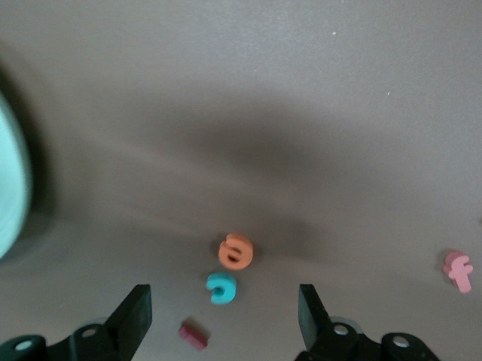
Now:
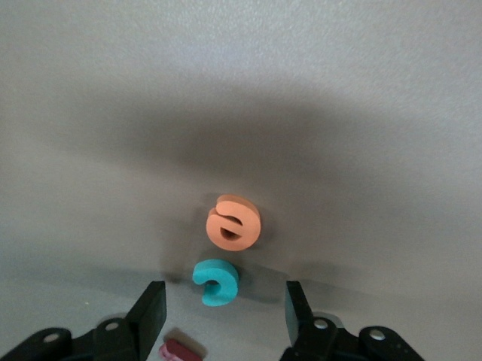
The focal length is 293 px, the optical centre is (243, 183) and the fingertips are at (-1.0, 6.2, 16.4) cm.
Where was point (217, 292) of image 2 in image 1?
[221, 294]
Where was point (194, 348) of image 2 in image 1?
[203, 331]
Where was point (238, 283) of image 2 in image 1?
[236, 288]
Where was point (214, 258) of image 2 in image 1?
[221, 272]
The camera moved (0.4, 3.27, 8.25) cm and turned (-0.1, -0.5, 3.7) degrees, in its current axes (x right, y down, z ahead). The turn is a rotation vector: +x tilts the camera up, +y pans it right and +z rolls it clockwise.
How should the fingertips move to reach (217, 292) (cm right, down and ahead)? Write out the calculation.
Same point in image 1: (221, 294)
Lens distortion: small, but there's too little parallax to triangulate reliably
Depth by eye ≈ 15.2 cm
Right of the camera = (x − centre x) × depth / focal length = (217 − 243) × 15.2 / 293 = -1.3 cm
Down from the camera = (y − centre y) × depth / focal length = (292 − 183) × 15.2 / 293 = 5.7 cm
Offset = (right, down, depth) − fingertips = (-1.3, 5.7, 15.2) − (-1.0, 6.2, 16.4) = (-0.3, -0.5, -1.2) cm
Would the fingertips close on that exact spot? yes
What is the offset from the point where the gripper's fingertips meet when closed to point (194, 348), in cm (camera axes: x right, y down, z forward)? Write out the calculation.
Same point in image 1: (203, 331)
Lens distortion: small
Without the rotation = (203, 331) rotated by (0.1, 0.5, -3.7) degrees = (215, 332)
Disparity in x = 215 − 194 = 21 px
Pixels from centre = 215 − 243 = -28 px
Depth = (focal length × move right − pixels from centre × move ahead) / disparity = (293 × 0.4 − (-28) × 8.25) / 21 = (117.2 − (-231)) / 21 = 348.2 / 21 = 16.6 cm
Right of the camera ≈ -2.8 cm
Down from the camera ≈ 9.5 cm
Offset = (right, down, depth) − fingertips = (-2.8, 9.5, 16.6) − (-1.0, 6.2, 16.4) = (-1.8, 3.3, 0.2) cm
Would the fingertips close on that exact spot? no
